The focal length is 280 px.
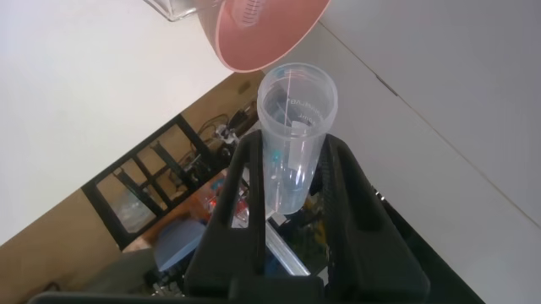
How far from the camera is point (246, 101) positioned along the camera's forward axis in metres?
1.934

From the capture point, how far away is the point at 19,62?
7.78 inches

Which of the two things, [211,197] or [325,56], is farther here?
[211,197]

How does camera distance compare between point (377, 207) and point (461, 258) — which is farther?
point (461, 258)

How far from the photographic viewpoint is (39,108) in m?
0.237

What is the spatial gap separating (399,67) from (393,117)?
10.4 centimetres

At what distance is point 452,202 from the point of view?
0.475m

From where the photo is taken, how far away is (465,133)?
35.6 centimetres

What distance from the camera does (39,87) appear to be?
0.222 meters

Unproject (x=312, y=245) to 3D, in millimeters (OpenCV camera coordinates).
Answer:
(394, 814, 2470)

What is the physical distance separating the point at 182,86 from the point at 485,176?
1.405 feet

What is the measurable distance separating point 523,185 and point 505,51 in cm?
18.3

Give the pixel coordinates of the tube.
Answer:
[291,127]

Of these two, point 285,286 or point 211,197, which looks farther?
point 211,197

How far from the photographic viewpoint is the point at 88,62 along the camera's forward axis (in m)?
0.235

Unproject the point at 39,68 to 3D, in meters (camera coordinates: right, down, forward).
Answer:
(-0.178, -0.067, 0.211)

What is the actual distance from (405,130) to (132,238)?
798mm

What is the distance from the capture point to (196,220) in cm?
98.2
